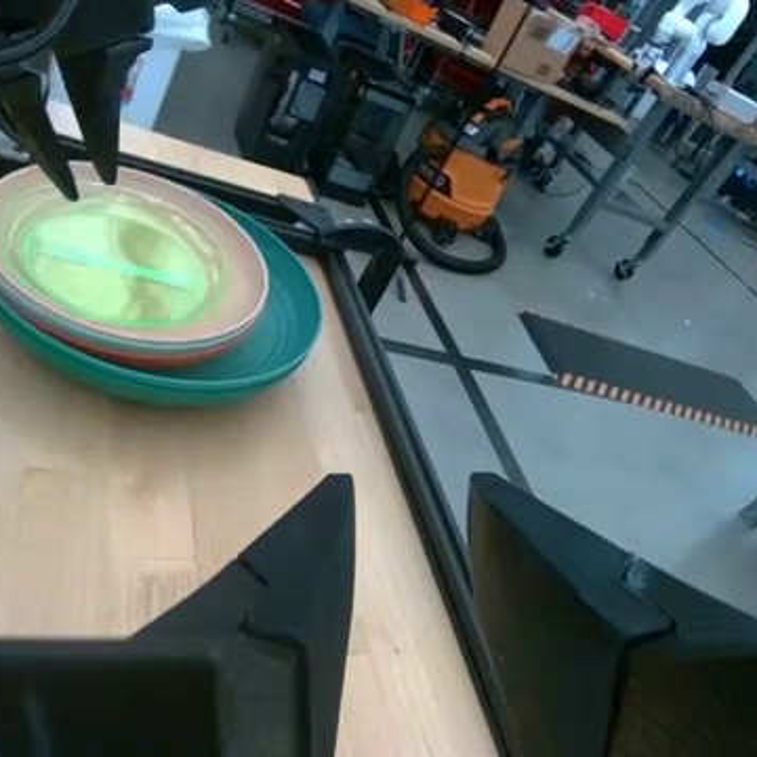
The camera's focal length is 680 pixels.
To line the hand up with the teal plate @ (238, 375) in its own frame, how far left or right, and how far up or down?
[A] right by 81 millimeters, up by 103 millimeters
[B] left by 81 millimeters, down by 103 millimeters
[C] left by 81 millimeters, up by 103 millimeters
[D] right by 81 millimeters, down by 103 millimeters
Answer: [B]
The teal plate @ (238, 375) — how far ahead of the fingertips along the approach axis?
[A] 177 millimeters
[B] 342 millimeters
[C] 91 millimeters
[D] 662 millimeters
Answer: [B]
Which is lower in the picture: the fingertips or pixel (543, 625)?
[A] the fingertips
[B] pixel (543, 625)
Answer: [B]
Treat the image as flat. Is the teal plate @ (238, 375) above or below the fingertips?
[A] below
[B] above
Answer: [B]
